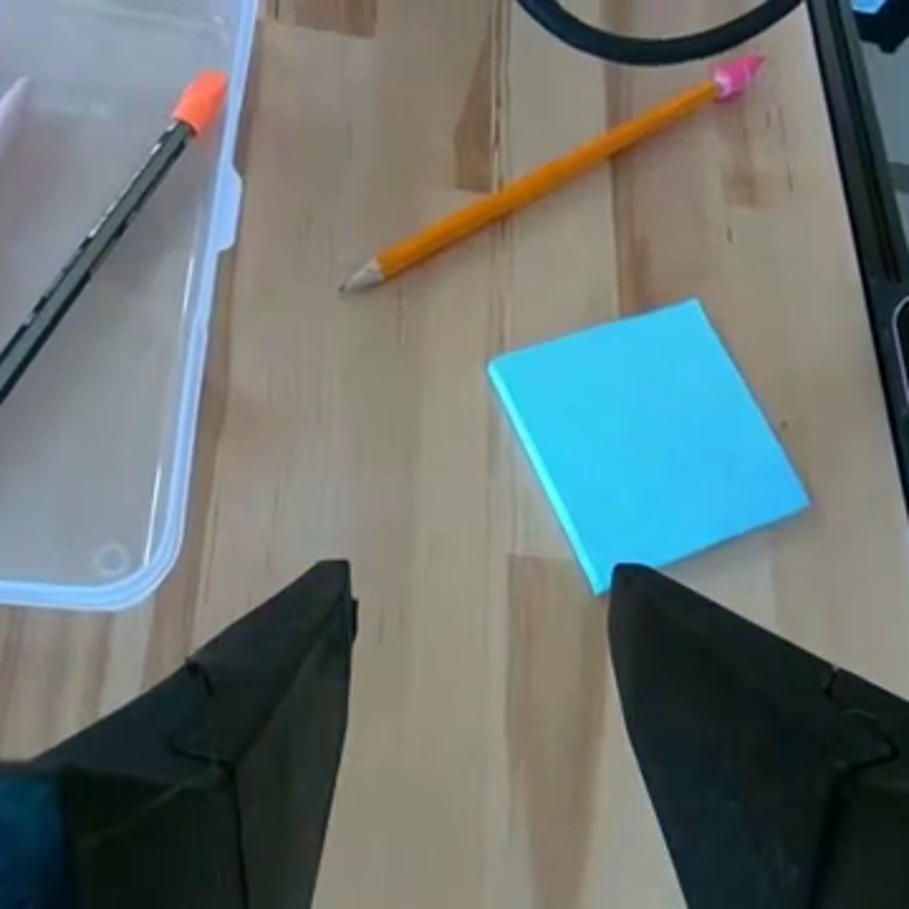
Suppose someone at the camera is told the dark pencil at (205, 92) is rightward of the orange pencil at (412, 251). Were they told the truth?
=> no
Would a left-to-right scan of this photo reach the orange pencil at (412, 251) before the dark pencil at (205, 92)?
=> no
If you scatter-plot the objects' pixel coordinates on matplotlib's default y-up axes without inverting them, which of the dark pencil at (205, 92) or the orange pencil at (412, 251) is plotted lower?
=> the dark pencil
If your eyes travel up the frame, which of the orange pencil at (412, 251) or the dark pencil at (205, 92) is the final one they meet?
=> the dark pencil
